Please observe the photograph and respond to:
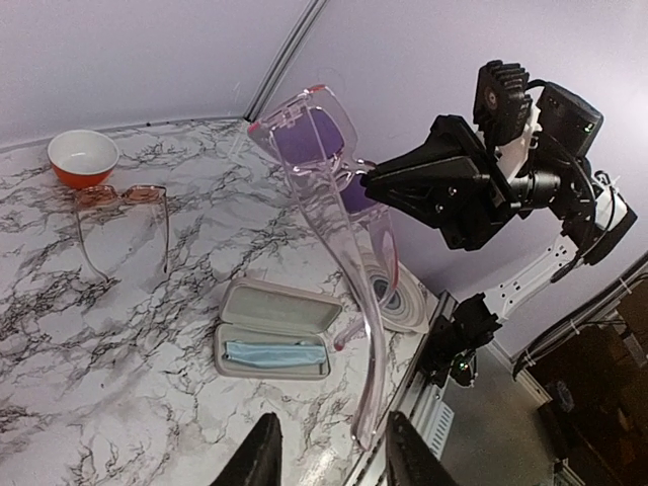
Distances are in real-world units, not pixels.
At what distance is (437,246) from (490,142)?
0.64 metres

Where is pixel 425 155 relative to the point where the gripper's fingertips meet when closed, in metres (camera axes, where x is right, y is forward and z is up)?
(0.067, 0.140, 0.121)

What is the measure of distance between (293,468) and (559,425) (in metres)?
0.72

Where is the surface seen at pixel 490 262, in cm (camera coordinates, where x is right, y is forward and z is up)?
(38.8, 76.8, -3.1)

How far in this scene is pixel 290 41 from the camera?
0.80 metres

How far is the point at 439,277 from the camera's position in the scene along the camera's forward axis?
84.4cm

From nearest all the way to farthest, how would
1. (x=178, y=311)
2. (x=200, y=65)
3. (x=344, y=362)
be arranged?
(x=178, y=311)
(x=344, y=362)
(x=200, y=65)

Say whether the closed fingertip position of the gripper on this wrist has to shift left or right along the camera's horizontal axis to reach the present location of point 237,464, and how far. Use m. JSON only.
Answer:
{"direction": "left", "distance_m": 0.022}

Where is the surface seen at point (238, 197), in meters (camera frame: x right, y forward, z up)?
(-0.175, 0.632, 0.099)

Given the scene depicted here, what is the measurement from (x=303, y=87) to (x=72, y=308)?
2.527ft

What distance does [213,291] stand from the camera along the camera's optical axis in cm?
46.1

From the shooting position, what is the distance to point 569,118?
0.22 metres

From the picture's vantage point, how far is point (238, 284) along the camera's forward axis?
1.279 ft

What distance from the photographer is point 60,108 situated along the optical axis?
0.45 meters

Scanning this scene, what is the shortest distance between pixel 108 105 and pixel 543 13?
92.4 cm

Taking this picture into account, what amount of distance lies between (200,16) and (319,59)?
0.35 m

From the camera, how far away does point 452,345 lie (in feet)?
2.01

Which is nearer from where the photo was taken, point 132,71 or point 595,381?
point 132,71

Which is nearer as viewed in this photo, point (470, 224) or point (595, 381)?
point (470, 224)

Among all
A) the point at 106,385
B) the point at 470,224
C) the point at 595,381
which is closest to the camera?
the point at 470,224

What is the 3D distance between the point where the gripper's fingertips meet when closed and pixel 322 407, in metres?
0.37

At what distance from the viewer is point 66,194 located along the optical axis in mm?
405

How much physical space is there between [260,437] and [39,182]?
1.796 feet

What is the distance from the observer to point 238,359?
0.40 meters

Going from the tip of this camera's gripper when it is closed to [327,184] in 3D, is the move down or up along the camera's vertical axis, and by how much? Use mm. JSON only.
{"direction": "up", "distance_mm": 88}

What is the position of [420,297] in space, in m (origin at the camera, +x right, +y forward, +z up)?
(0.196, 0.723, -0.102)

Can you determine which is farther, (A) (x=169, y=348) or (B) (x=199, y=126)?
(B) (x=199, y=126)
